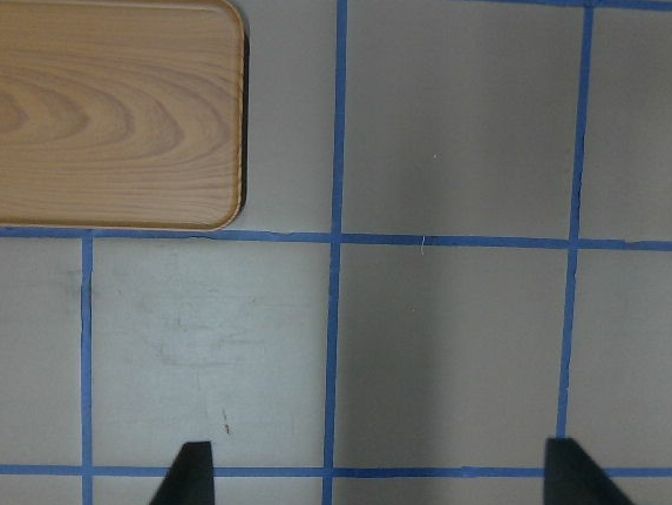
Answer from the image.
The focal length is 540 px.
> How far off is the spot at column 22, row 135 from whoever took this picture? In cm, please. Number only.
51.3
> How far does the spot at column 597, row 160 lie from the point of view of this shot? In cm, please. Number only.
54.5
> Depth estimate for the spot at column 292, row 432, please. In cm, please. Number only.
54.9
> How far into the scene is the spot at column 432, row 300, counting from the camera? In cm, please. Number only.
54.6
> How far into the scene is the spot at column 388, row 21, counting from the camera? In cm, please. Number only.
52.5
> Estimate how far from the lens the spot at column 405, row 344 is. In cm, please. Number only.
54.8
